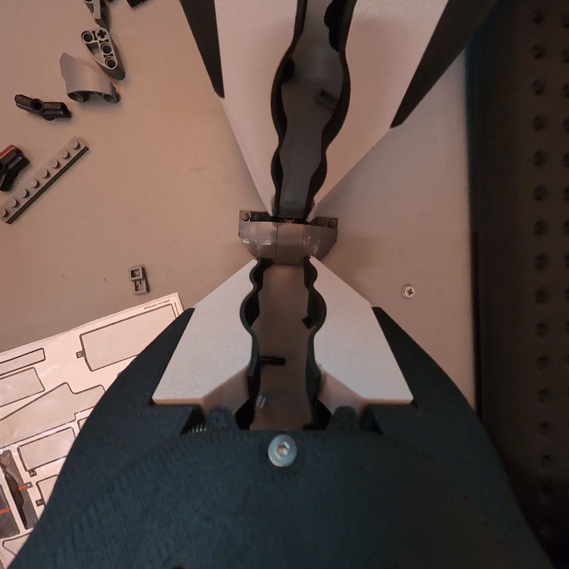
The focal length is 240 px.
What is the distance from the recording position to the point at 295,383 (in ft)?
0.528

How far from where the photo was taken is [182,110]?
0.490ft

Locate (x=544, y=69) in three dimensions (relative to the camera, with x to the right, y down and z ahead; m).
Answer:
(0.163, -0.134, 0.149)

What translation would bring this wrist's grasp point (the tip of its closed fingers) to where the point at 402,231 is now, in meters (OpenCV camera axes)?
(0.082, -0.022, 0.014)

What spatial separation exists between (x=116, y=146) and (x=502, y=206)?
247 mm

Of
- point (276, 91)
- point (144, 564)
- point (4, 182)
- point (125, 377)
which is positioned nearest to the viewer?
point (144, 564)

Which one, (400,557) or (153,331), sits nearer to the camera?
(400,557)

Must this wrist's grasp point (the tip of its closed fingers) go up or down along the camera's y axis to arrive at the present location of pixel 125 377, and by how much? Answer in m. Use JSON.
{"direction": "down", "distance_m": 0.042}

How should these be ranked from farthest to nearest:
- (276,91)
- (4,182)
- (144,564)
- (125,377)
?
1. (4,182)
2. (276,91)
3. (125,377)
4. (144,564)

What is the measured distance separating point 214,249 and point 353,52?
11.5 centimetres

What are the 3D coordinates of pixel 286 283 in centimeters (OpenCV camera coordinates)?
(0.1, -0.1, 15.9)

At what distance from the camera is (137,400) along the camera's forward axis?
0.062 metres

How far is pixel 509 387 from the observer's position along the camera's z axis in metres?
0.158

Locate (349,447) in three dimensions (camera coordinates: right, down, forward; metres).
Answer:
(0.014, 0.034, 0.049)

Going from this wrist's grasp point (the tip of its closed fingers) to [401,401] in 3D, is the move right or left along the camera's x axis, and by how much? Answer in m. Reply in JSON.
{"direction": "right", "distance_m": 0.030}

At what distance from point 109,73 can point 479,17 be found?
0.596 ft

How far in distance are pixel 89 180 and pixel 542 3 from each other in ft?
0.984

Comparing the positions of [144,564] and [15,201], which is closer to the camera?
[144,564]

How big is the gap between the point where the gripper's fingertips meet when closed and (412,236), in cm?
9.3

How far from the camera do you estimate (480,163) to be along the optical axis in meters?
0.162

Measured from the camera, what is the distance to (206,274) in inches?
6.04

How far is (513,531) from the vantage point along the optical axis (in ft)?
0.138

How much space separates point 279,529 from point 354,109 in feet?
0.393

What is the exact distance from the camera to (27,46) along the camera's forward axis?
0.457 feet

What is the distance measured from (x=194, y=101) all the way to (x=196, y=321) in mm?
145

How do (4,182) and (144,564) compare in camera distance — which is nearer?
(144,564)

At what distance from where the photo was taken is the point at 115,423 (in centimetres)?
5.7
